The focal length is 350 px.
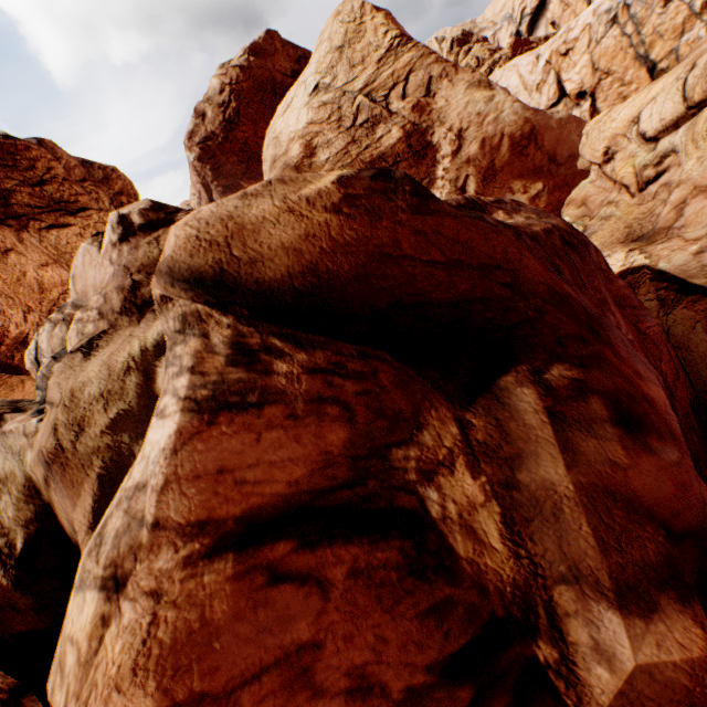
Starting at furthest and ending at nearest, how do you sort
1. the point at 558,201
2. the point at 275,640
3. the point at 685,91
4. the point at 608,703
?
the point at 558,201
the point at 685,91
the point at 608,703
the point at 275,640

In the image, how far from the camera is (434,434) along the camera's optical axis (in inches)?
182

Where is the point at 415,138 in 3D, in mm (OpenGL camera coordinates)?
(4947, 17028, -28016)

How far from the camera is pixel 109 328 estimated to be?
711 cm

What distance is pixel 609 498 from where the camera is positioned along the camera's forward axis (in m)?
4.06

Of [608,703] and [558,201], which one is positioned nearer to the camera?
[608,703]

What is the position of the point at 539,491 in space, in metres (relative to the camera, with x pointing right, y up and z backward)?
(2.18, -1.61, -4.15)

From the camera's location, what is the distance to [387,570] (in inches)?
153

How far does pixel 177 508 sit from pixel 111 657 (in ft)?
3.75

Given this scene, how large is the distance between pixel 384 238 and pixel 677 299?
13.0 m

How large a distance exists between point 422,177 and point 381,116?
5.97 metres

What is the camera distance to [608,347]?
574 cm

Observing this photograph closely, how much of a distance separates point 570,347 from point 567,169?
2893 cm

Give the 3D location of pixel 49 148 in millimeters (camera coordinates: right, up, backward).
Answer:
(-21685, 14601, -25188)

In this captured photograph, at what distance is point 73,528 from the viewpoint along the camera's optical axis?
5852 millimetres

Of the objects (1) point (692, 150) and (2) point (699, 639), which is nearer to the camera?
(2) point (699, 639)

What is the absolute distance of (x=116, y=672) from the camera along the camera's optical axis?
2684 millimetres

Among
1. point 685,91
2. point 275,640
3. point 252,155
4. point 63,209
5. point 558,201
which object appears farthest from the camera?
point 252,155

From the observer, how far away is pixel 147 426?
220 inches

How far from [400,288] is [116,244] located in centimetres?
709

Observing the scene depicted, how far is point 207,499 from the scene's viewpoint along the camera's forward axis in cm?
366

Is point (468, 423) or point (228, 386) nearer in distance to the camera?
point (228, 386)

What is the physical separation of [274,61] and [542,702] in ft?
209
